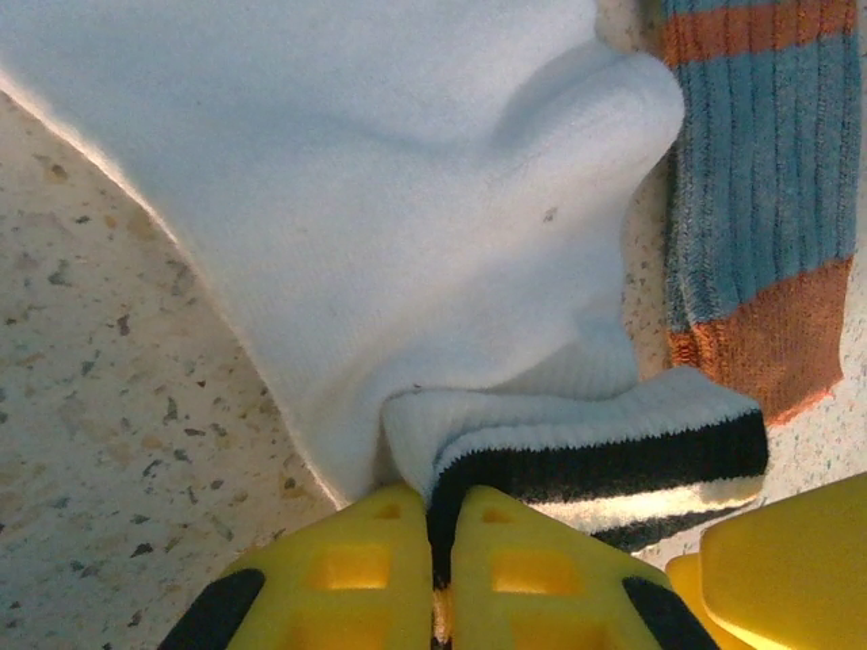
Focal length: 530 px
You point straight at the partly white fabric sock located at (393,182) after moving 0.8 centimetres to the left and 5.4 centimetres up.
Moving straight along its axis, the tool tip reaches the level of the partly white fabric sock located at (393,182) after 2.1 centimetres.
